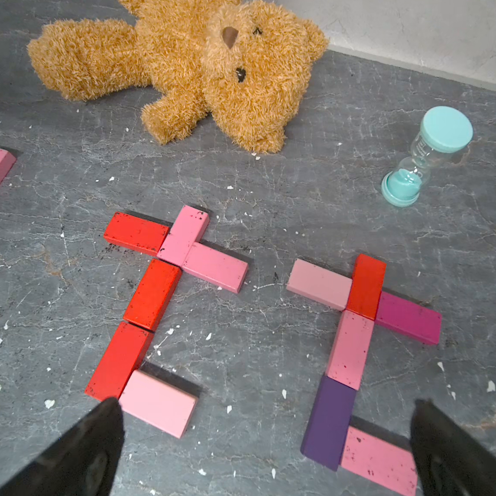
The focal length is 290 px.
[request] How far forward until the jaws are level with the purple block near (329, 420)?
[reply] 0.096 metres
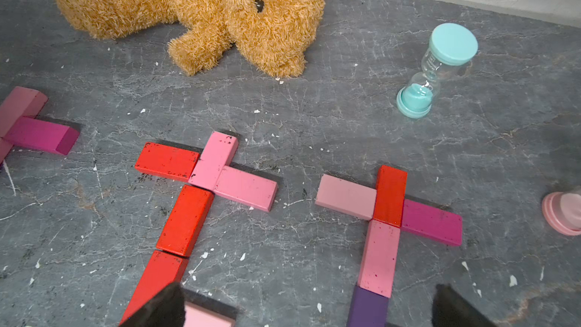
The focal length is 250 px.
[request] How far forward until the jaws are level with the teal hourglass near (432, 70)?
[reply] 0.208 metres
